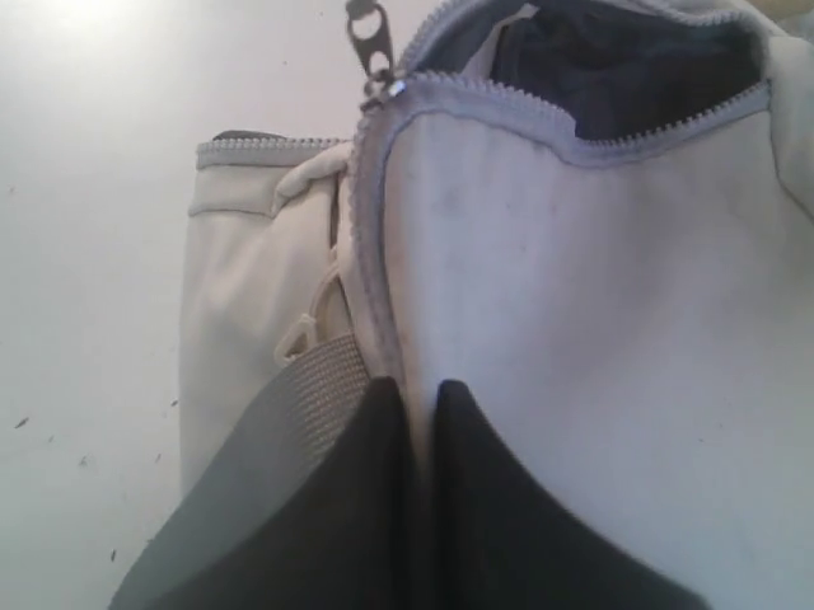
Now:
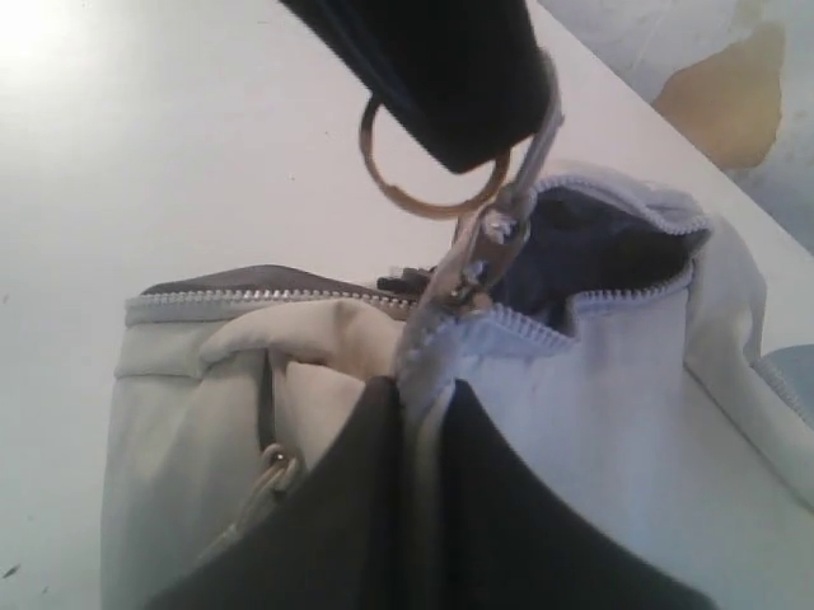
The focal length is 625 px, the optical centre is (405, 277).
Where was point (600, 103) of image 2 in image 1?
out of view
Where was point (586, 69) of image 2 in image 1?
out of view
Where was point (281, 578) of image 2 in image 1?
on the gripper
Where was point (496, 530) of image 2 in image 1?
on the gripper
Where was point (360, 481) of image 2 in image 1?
on the gripper
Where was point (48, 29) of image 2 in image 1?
out of view
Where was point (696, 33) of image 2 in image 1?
out of view
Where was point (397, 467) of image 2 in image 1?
on the gripper
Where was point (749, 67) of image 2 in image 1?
out of view
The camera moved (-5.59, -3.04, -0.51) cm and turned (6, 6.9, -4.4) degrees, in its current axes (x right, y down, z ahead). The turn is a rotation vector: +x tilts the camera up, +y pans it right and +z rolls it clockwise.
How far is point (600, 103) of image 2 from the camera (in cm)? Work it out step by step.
Same point in image 1: out of view, so can't triangulate
Depth by eye ≈ 55.1 cm
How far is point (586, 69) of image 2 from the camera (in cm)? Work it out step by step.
Same point in image 1: out of view, so can't triangulate
Depth by eye ≈ 58.3 cm
